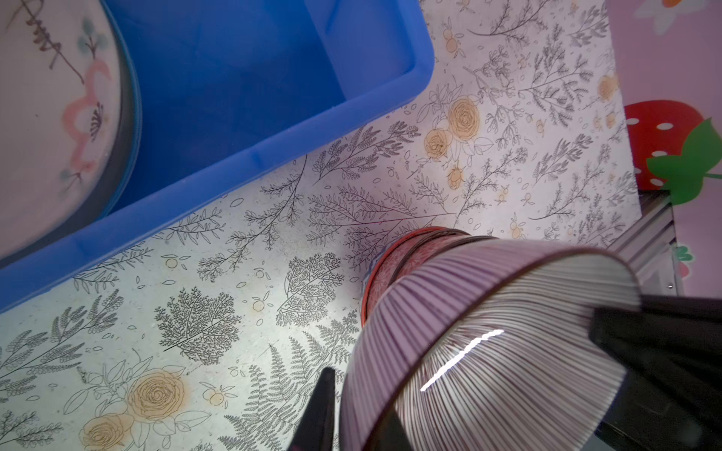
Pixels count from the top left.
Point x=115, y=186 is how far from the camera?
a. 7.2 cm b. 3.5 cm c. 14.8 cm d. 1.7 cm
c.
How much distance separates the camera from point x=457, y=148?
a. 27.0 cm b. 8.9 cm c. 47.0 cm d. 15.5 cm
a.
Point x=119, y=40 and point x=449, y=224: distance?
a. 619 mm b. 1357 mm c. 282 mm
c.
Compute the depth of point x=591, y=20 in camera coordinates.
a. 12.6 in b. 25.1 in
a.
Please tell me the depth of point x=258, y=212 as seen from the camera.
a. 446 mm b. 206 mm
b.
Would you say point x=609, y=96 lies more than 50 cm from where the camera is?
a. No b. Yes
a.
